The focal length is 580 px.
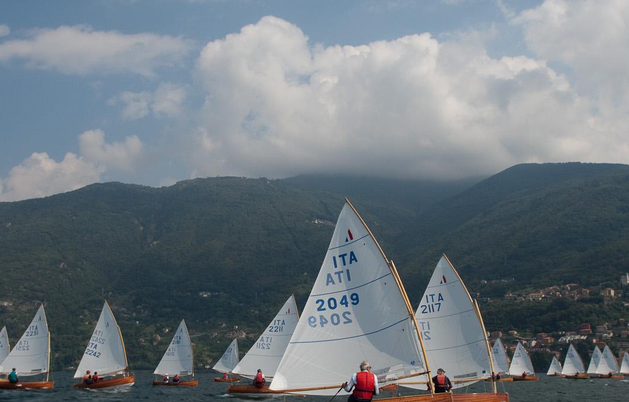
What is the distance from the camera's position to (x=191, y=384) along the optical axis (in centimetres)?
5684

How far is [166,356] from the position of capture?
60.5m

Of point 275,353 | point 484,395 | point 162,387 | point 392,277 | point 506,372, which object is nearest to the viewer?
point 392,277

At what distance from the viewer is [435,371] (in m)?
30.3

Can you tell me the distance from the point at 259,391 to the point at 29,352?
2414 centimetres

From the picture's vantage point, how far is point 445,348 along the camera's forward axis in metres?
30.9

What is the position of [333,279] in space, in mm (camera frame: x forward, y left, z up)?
(20011, -646, -2732)

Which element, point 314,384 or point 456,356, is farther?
point 456,356

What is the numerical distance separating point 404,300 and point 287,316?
86.6ft

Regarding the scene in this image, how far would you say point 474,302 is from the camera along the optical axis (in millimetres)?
31167

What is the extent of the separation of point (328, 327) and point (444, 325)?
44.5 ft

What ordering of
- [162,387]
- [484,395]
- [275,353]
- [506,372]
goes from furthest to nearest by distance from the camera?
[506,372] > [162,387] > [275,353] > [484,395]

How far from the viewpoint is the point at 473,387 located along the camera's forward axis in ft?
191

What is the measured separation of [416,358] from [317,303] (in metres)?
3.73

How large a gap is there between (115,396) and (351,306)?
25006 millimetres

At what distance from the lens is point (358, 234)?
19.7 metres

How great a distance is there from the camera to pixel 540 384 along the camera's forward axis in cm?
6590

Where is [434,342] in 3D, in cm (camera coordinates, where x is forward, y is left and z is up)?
(3115, -641, -763)

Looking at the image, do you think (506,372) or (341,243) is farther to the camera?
(506,372)

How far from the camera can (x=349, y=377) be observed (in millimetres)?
19164

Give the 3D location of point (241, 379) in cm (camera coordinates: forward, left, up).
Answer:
(7550, 955, -2368)

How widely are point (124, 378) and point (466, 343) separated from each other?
1220 inches

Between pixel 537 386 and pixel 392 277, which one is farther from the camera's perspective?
pixel 537 386
